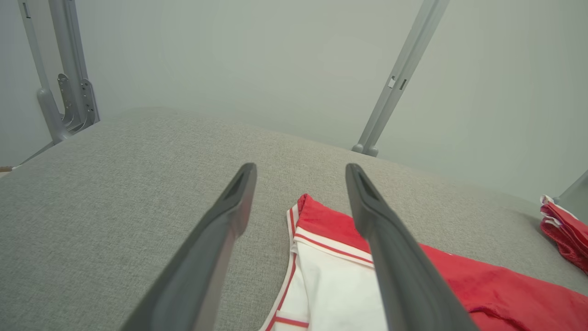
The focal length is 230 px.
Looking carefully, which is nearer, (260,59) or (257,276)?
(257,276)

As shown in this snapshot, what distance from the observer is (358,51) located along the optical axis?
2.103 feet

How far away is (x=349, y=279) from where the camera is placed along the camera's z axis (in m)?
0.226

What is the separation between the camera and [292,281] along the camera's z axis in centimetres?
21.7

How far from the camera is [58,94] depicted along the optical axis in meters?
0.623

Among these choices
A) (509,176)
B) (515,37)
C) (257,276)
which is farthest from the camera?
(509,176)

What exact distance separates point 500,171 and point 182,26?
4.055ft

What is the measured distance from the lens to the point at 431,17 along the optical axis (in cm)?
56.8

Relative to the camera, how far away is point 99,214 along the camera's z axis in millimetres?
224

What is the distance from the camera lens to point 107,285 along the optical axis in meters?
0.179

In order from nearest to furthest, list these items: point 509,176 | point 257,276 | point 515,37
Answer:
1. point 257,276
2. point 515,37
3. point 509,176

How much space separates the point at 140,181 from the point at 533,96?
1.079 meters

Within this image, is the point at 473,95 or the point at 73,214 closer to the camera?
the point at 73,214

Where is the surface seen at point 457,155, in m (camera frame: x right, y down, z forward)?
(0.617, -0.012, 0.829)

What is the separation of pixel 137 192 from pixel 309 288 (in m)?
0.220

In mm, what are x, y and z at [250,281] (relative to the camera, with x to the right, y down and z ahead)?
(-42, 117, 210)

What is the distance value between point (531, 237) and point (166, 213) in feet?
1.971

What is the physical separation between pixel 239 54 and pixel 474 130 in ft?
2.720

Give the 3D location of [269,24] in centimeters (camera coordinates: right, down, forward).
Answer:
(-6.6, -36.4, 59.8)

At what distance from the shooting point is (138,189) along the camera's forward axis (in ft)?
0.852

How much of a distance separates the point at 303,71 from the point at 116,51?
1.816ft

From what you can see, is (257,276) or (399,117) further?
(399,117)

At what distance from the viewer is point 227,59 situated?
654 millimetres
